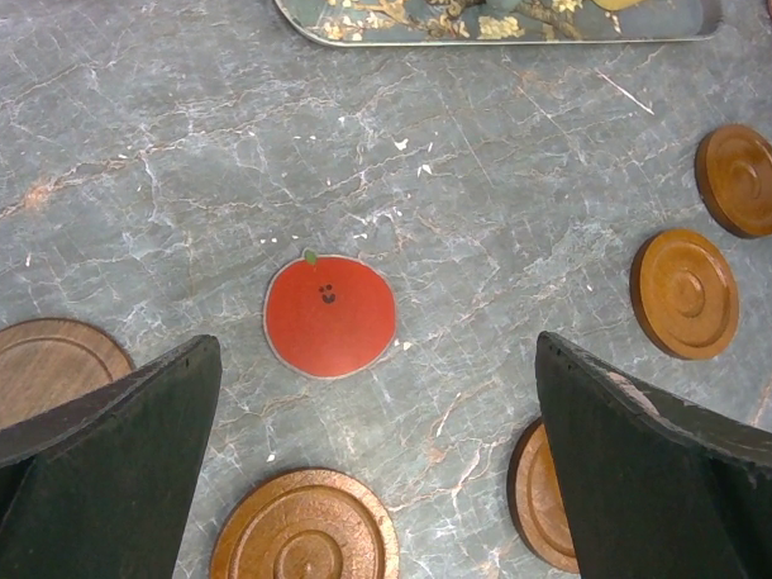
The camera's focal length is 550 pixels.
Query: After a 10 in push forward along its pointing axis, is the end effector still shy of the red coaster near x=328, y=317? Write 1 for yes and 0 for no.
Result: 0
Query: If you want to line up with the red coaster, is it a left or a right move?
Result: left
